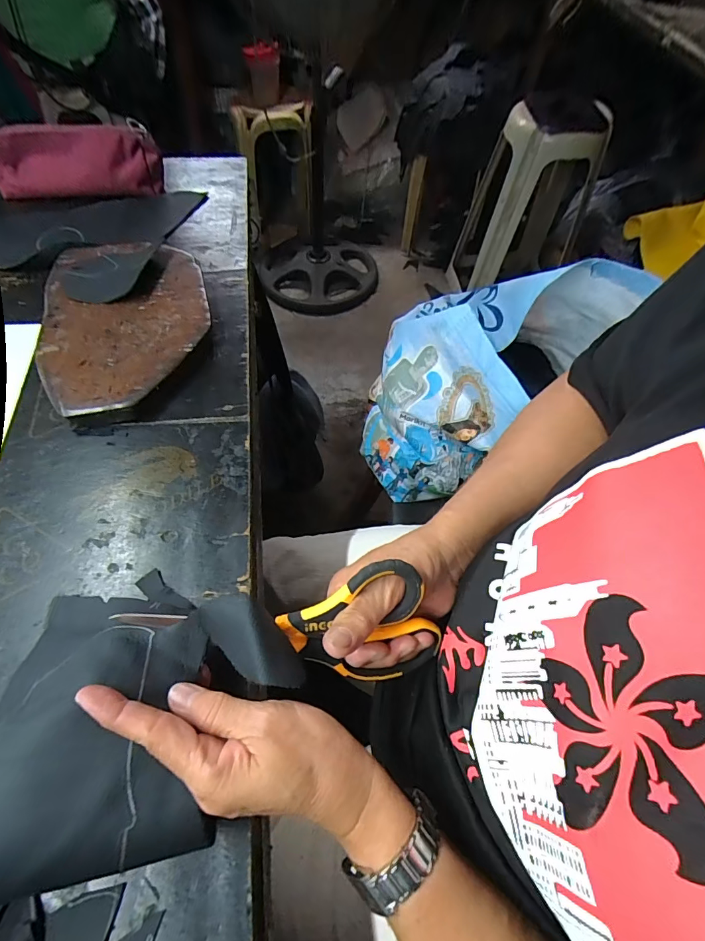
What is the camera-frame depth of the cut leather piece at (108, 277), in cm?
48.8
